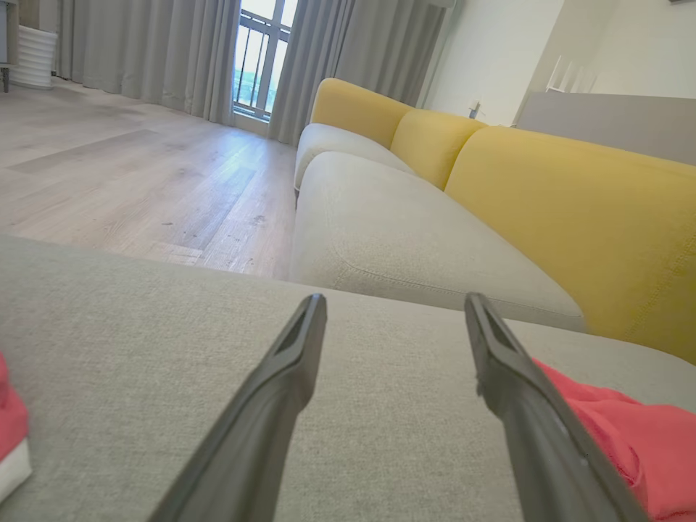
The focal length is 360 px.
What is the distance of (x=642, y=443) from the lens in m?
0.191

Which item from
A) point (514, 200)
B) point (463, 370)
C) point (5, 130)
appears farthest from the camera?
point (5, 130)

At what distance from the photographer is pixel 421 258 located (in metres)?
0.603

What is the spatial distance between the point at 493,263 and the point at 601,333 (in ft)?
0.914

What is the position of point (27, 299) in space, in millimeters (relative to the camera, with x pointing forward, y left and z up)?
(251, 211, -25)

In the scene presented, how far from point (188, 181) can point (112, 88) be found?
7.142 feet

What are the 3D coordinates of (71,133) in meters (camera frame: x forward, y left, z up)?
(1.852, 1.324, 0.612)

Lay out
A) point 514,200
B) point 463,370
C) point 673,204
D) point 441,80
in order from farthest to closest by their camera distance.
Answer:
point 441,80
point 514,200
point 673,204
point 463,370

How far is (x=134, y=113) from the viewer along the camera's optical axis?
2.708m

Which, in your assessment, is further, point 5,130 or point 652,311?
point 5,130

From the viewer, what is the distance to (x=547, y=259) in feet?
2.820

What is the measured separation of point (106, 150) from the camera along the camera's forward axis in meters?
1.784

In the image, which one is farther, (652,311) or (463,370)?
(652,311)

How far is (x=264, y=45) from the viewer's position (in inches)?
130.09

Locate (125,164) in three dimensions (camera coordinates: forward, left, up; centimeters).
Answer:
(168.4, 97.1, 42.5)

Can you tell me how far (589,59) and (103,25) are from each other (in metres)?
3.472

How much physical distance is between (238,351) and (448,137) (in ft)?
5.453

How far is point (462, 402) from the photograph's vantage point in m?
0.246

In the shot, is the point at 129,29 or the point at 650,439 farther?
the point at 129,29

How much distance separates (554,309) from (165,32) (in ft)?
11.916

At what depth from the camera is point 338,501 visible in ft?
0.541

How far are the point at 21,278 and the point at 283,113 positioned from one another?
341.3 cm

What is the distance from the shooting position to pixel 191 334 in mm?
253
